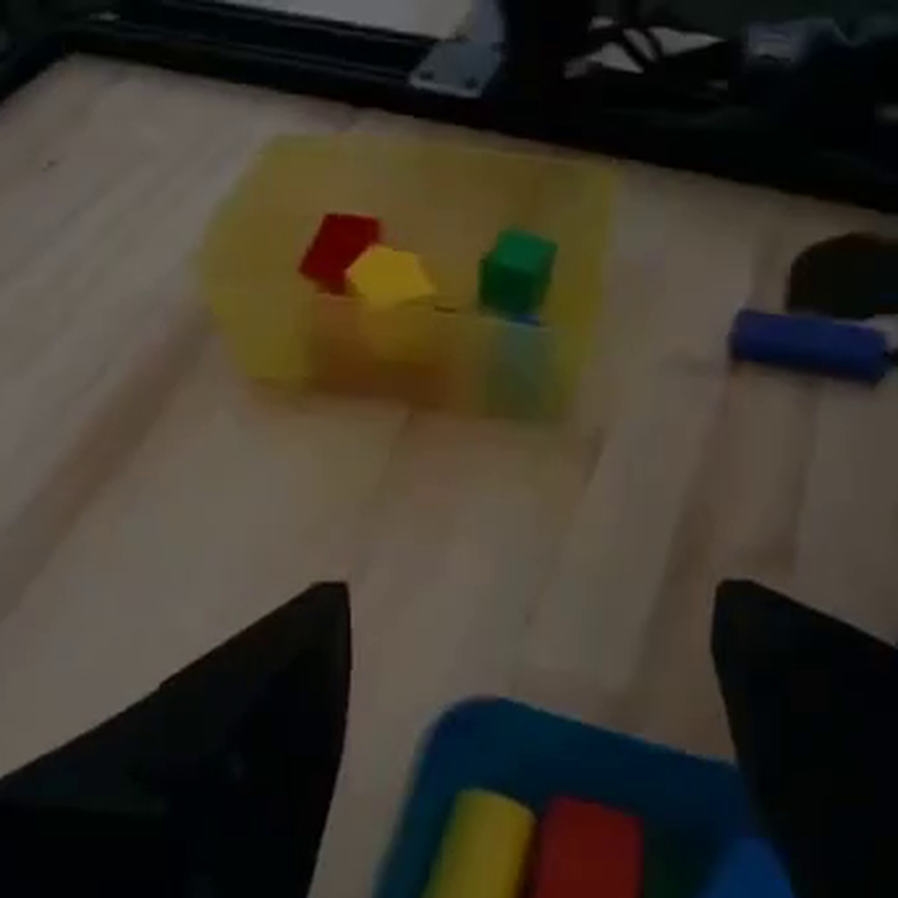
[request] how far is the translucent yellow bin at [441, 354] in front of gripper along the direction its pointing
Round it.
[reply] 11 inches forward.
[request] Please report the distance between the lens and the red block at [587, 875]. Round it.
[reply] The red block at [587, 875] sits about 10 inches away.
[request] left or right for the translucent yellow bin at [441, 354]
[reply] Left, no doubt.
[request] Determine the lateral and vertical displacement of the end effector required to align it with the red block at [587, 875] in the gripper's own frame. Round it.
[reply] The in-plane displacement from the gripper axis to the red block at [587, 875] amounts to 1 inch right and 5 inches down.
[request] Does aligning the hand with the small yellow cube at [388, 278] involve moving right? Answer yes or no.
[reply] No
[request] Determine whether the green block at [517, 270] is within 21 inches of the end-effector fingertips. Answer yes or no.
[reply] Yes
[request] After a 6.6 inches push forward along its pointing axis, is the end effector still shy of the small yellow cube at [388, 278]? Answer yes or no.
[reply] Yes
